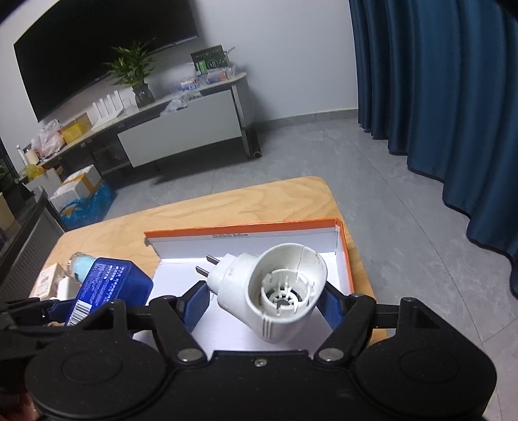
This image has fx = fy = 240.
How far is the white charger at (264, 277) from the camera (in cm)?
12.3
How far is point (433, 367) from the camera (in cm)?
4.2
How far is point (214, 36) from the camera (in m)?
1.067
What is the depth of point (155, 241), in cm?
28.2
